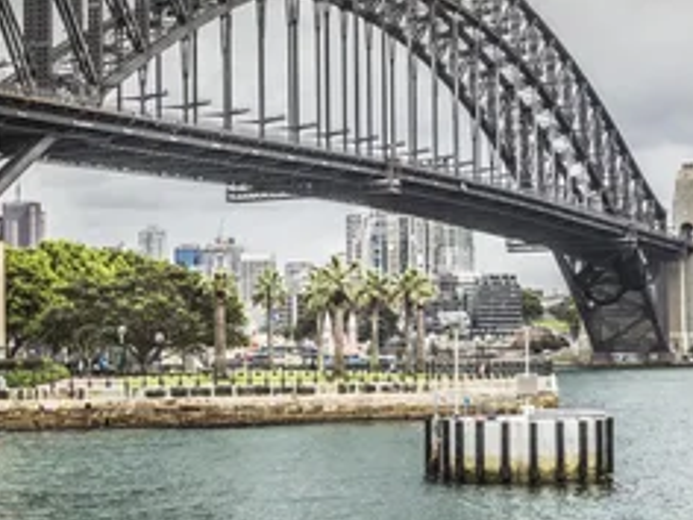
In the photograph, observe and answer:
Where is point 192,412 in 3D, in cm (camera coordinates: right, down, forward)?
(-903, 895, 7759)

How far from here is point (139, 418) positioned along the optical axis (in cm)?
7660

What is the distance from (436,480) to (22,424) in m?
30.5

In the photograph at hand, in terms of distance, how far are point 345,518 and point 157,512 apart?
603cm

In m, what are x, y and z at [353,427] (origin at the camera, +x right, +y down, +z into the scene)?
(0.42, 9.85, 78.13)

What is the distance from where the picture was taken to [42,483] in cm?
4930

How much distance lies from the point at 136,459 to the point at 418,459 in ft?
41.6

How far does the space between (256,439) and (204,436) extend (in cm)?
350

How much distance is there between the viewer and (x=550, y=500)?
157ft

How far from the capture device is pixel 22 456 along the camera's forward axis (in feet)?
194

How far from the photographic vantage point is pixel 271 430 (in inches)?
2991

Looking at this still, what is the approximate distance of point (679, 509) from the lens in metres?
46.3

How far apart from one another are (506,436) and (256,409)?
2953 cm

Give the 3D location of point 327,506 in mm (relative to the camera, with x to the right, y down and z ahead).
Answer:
(-645, 8283, 44487)

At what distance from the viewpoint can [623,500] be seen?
1906 inches

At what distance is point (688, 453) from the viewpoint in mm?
67651

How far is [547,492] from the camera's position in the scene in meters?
50.1
